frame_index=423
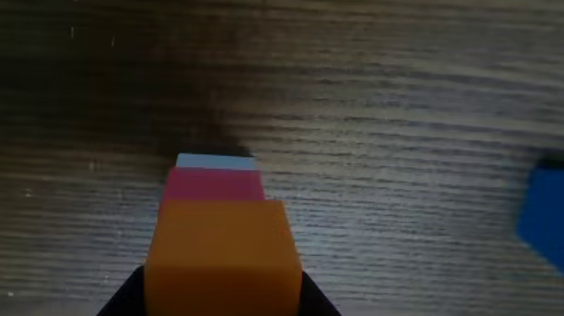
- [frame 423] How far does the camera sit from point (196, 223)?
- 0.088 m
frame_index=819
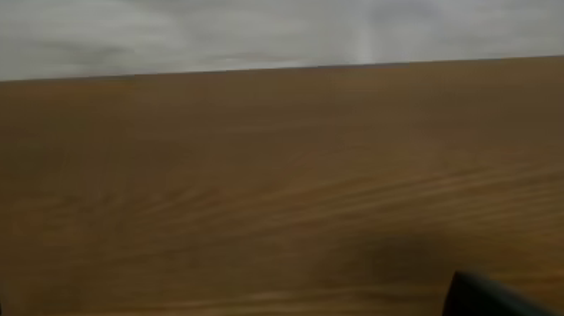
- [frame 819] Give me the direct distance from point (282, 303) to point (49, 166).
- 0.261 m
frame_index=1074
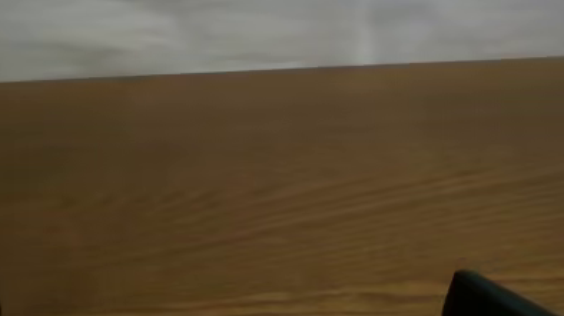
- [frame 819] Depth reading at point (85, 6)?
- 0.551 m
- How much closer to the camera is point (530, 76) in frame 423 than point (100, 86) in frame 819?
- 0.414 m
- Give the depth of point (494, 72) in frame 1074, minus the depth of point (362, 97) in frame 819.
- 0.091 m
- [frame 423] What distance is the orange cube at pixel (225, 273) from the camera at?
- 0.077 m
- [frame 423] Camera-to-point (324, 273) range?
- 0.176 m
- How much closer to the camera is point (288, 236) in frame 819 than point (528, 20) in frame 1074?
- 0.329 m
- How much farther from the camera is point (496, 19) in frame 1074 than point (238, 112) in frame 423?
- 0.531 m
